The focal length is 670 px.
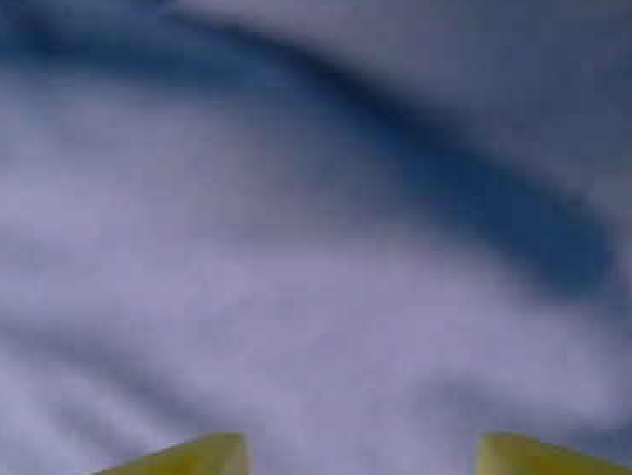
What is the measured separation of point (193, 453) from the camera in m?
0.09

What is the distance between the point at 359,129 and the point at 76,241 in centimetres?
7.5

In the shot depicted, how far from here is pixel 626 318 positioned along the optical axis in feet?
0.42

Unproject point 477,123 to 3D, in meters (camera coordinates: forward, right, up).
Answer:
(0.125, 0.031, 0.022)

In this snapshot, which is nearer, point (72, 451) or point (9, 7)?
point (9, 7)

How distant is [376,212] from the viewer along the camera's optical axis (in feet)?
0.45

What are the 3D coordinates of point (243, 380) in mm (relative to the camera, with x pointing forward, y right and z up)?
(159, -17, -33)

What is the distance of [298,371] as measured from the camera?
155 millimetres

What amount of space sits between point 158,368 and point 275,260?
0.143 ft

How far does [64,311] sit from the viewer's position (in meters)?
0.17

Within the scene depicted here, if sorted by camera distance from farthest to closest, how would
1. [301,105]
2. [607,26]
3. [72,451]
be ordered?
[72,451]
[301,105]
[607,26]

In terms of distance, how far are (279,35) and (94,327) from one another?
0.279ft

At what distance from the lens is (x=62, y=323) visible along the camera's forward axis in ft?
0.56

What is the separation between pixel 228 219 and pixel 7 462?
108 mm

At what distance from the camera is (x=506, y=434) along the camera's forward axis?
8.7cm

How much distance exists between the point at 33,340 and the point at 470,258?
0.11 m

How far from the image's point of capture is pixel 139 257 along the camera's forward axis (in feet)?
0.52

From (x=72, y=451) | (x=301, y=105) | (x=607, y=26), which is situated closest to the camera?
(x=607, y=26)

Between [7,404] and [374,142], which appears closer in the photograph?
[374,142]

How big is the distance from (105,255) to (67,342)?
0.090 ft

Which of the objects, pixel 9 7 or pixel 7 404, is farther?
pixel 7 404

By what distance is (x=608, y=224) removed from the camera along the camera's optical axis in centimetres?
12.4

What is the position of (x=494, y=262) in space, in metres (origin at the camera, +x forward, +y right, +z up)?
(0.133, 0.036, -0.005)
